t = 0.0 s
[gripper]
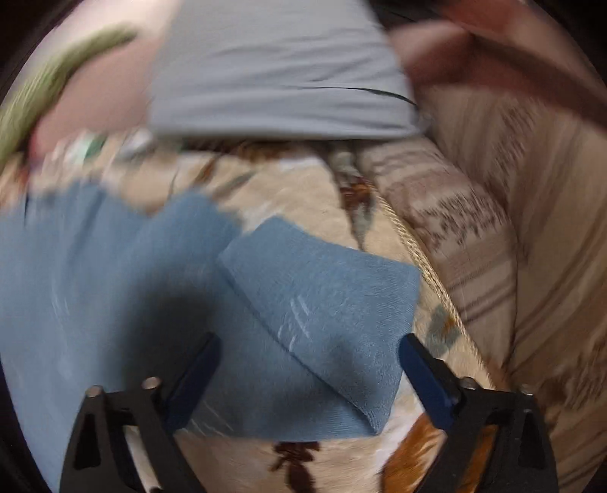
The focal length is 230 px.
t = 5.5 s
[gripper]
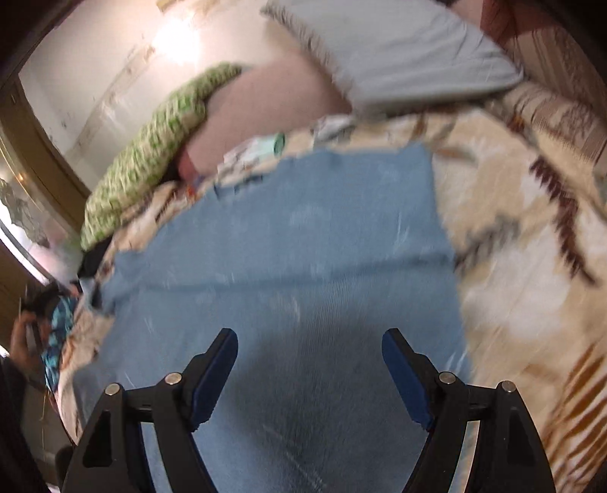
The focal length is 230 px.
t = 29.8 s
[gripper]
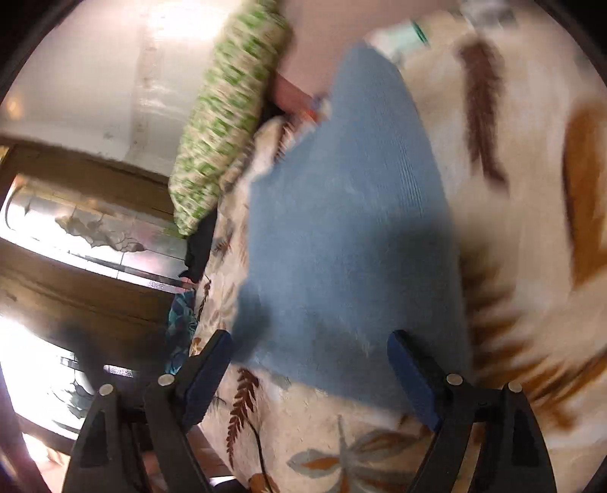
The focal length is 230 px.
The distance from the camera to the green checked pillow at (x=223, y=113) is 0.37 meters.
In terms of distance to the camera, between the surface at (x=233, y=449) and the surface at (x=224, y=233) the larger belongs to the surface at (x=224, y=233).
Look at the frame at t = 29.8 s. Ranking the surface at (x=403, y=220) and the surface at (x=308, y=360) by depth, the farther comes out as the surface at (x=308, y=360).
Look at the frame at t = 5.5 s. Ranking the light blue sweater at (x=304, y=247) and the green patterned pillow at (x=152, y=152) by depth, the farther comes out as the green patterned pillow.
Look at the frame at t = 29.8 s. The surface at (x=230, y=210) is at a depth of 0.55 meters.
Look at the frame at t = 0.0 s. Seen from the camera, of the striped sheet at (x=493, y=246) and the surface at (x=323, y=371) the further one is the striped sheet at (x=493, y=246).
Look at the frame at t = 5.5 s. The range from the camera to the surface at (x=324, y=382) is 0.14 meters.
